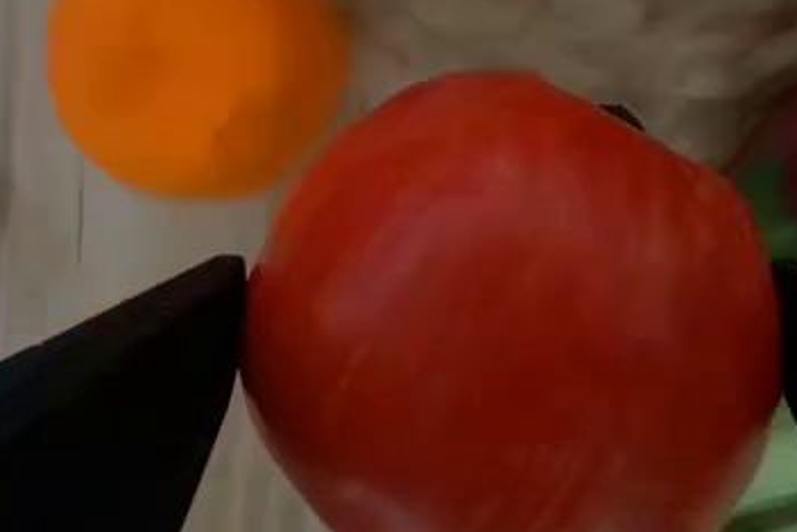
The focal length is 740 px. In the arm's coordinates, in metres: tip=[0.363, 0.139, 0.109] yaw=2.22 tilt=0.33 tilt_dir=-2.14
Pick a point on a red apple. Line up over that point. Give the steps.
Red apple: at (512, 320)
Going straight down, the gripper lands at: (518, 297)
Error right in the image ≈ 0.000 m
Error up in the image ≈ 0.005 m, after correcting for the viewing angle (in raw pixels, the point is below the landing spot)
Image right, in the arm's axes = (cos(yaw), sin(yaw)) = (cos(2.22), sin(2.22)) = (-0.605, 0.797)
Image up, in the arm's axes = (-sin(yaw), cos(yaw)) = (-0.797, -0.605)
Move = error right · image right + error up · image up = 0.000 · (-0.605, 0.797) + 0.005 · (-0.797, -0.605) = (-0.004, -0.003) m
Goal = tip + move = (0.363, 0.139) + (-0.004, -0.003) = (0.359, 0.136) m
Distance to move = √((-0.004)² + (-0.003)²) = 0.005 m
Already lined up (within 0.02 m)? 0.005 < 0.02, so yes
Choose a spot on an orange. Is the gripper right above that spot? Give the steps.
Orange: at (193, 59)
Going straight down, the gripper lands at: (518, 297)
Error right in the image ≈ -0.073 m
Error up in the image ≈ 0.043 m
Image right, in the arm's axes = (cos(yaw), sin(yaw)) = (cos(2.22), sin(2.22)) = (-0.605, 0.797)
Image up, in the arm's axes = (-sin(yaw), cos(yaw)) = (-0.797, -0.605)
Move = error right · image right + error up · image up = -0.073 · (-0.605, 0.797) + 0.043 · (-0.797, -0.605) = (0.010, -0.084) m
Goal = tip + move = (0.363, 0.139) + (0.010, -0.084) = (0.373, 0.055) m
Distance to move = √(0.010² + (-0.084)²) = 0.085 m
Lined up (within 0.02 m)? 0.085 ≥ 0.02, so no
